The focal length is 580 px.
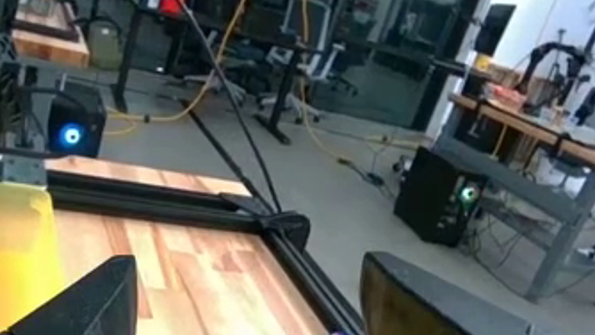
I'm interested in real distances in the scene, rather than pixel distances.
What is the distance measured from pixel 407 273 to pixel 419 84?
5.878 m

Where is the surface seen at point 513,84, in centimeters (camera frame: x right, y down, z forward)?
(134.2, -51.9, 393.2)

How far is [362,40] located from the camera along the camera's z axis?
5.493 m

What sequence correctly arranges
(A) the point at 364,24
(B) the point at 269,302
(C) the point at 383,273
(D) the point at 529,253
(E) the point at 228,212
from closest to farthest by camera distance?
(C) the point at 383,273 < (B) the point at 269,302 < (E) the point at 228,212 < (D) the point at 529,253 < (A) the point at 364,24

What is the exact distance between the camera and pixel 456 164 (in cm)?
370.9

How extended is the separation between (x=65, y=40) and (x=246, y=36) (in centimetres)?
308.9

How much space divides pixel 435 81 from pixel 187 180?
5.204 metres

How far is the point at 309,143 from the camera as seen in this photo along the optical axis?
206.62 inches

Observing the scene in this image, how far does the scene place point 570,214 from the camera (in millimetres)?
3403

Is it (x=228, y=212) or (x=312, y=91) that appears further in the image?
(x=312, y=91)

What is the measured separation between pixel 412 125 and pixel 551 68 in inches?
83.99

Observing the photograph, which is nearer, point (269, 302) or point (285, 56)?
point (269, 302)

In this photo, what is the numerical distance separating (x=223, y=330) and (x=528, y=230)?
3391 mm

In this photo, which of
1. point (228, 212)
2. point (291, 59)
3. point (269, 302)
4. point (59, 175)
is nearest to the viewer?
point (269, 302)

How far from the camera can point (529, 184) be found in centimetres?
360.7

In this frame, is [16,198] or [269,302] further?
[269,302]

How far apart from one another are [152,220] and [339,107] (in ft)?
16.438

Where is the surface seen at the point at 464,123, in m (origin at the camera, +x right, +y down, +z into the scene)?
(1.055, -0.279, 3.979)

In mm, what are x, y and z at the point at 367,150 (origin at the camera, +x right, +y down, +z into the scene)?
(612, -150, 5440)

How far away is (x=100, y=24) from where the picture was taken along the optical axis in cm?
461.4

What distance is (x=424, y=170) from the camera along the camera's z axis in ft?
12.686

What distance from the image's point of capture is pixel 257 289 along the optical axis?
638 mm

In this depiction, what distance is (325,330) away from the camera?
1.985 feet
